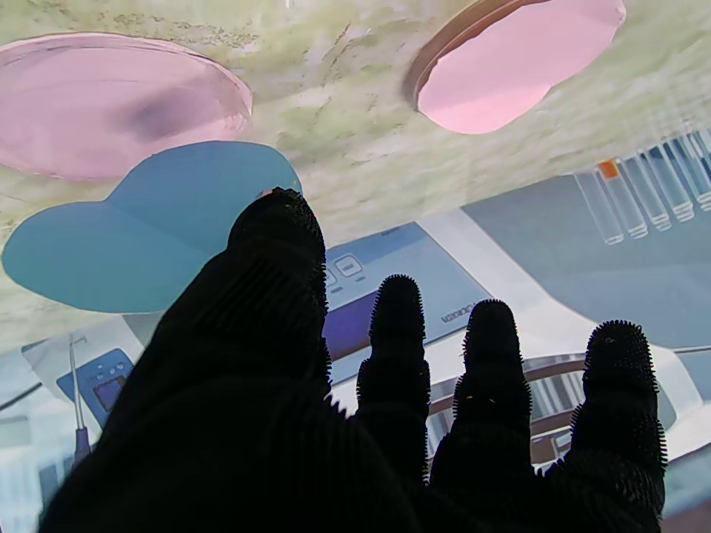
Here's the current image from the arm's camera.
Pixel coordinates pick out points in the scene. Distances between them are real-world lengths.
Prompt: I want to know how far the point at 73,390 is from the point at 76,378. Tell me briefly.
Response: Around 0.6 inches.

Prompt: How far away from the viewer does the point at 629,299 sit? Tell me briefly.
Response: Around 20.3 inches.

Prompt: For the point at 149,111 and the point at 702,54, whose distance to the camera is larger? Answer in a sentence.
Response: It would be the point at 702,54.

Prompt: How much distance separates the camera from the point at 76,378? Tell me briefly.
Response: 22.5 inches from the camera.

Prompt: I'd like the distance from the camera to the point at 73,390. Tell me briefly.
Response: 22.4 inches from the camera.

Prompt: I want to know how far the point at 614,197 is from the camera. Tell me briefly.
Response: 21.5 inches.

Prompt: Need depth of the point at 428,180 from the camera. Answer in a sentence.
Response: The camera is 12.6 inches from the point at 428,180.

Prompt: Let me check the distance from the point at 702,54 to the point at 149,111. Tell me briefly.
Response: Roughly 12.3 inches in a straight line.

